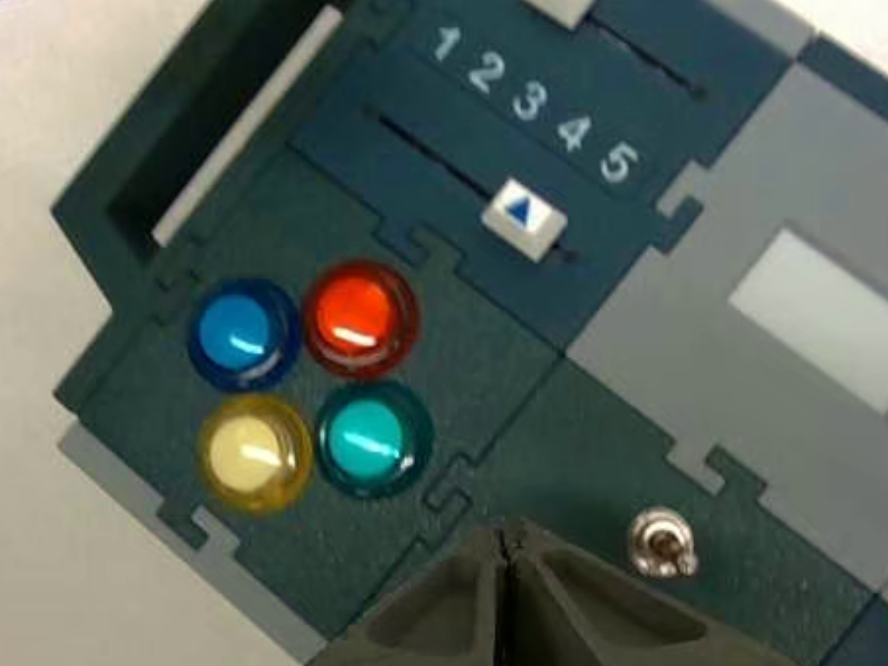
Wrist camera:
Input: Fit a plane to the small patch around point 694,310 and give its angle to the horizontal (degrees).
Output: 1
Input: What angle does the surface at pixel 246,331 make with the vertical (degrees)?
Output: 85
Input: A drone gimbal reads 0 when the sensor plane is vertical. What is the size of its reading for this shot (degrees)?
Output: 79
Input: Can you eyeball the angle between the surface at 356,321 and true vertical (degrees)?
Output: 86
